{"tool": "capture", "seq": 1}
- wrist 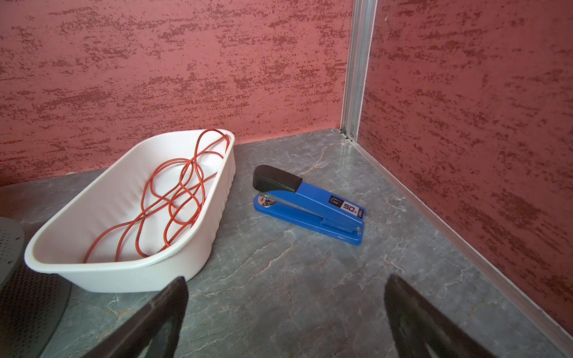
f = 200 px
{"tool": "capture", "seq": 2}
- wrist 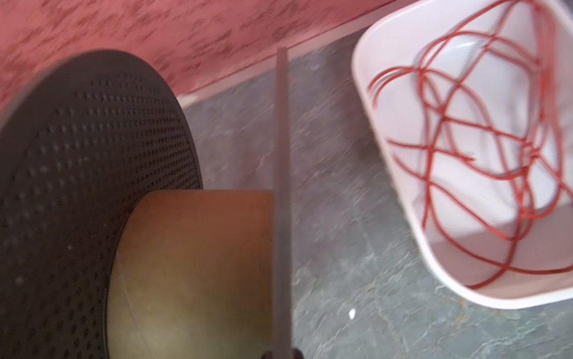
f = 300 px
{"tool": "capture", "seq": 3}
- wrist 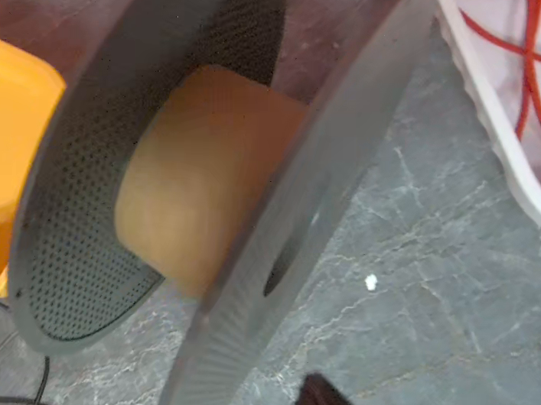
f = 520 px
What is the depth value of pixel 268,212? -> approximately 141 millimetres
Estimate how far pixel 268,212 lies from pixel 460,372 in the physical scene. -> approximately 205 millimetres
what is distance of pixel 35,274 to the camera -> approximately 174 millimetres
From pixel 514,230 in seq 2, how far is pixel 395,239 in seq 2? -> approximately 95 millimetres
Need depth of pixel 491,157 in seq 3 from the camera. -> approximately 324 millimetres
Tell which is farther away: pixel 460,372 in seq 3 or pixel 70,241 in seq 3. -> pixel 460,372 in seq 3
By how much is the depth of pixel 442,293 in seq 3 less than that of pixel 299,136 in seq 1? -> 136 millimetres
